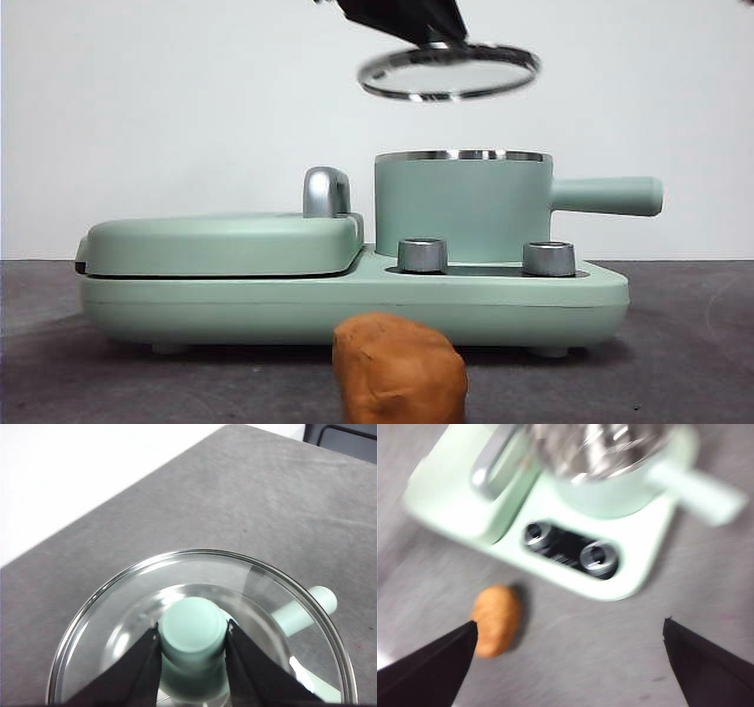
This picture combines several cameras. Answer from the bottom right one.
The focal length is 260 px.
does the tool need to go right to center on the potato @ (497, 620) Nope.
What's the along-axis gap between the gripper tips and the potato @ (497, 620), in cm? 17.8 centimetres.
